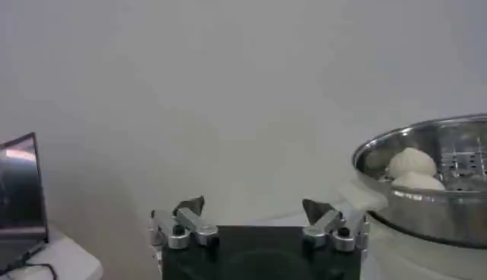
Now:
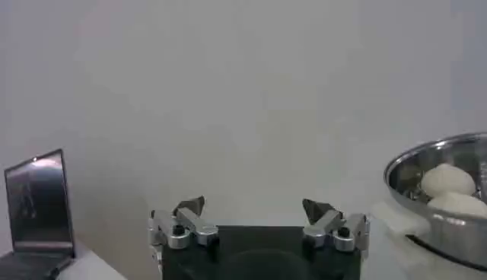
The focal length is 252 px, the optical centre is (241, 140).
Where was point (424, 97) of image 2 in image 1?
[397, 87]
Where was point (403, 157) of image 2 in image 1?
[372, 142]
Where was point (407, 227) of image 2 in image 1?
[366, 203]
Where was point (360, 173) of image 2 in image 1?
[335, 160]
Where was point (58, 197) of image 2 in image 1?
[31, 182]
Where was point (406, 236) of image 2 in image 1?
[367, 212]
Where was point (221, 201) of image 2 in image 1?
[201, 188]
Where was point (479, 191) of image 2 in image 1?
[439, 173]
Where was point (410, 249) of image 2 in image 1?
[372, 226]
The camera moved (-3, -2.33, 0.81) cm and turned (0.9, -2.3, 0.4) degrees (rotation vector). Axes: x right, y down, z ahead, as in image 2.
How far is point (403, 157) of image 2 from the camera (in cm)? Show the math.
Match in image 1: (372, 142)
Lens distortion: small
Corrected for the turn = (372, 142) rotated by (-0.9, 2.3, -0.4) degrees = (385, 145)
Shift in x = 385 - 403 = -18 px
Pixels from centre = 385 - 241 = 144 px
Depth = (focal length * move right - pixels from centre * move ahead) / shift = (252 * (-3) - 144 * 0.81) / (-18) = (-756 - 116.64) / (-18) = -872.64 / (-18) = 48.5 cm
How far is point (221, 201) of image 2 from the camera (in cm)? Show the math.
Match in image 1: (201, 188)
Lens distortion: small
Corrected for the turn = (201, 188) rotated by (-0.9, 2.3, -0.4) degrees = (212, 192)
Shift in x = 212 - 221 = -9 px, too small to triangulate
Depth by eye: about 74.3 cm
